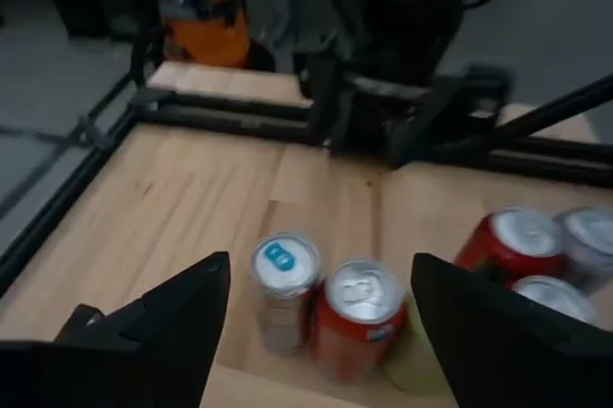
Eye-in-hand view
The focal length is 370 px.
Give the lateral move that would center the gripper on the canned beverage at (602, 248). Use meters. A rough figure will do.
right 0.24 meters
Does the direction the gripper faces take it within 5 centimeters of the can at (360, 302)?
no
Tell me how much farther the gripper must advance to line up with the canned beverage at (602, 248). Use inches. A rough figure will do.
7 inches
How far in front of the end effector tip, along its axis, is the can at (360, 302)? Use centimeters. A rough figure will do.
12 centimeters
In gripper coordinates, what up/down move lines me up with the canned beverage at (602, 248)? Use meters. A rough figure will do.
down 0.08 meters
